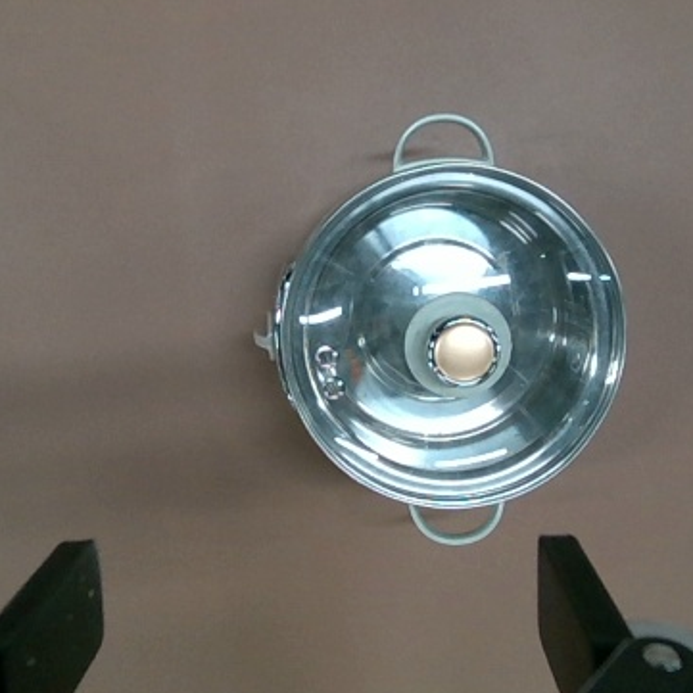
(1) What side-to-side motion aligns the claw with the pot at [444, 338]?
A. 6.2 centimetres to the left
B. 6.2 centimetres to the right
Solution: B. 6.2 centimetres to the right
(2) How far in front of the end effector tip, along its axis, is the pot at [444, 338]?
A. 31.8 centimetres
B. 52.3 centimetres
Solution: A. 31.8 centimetres
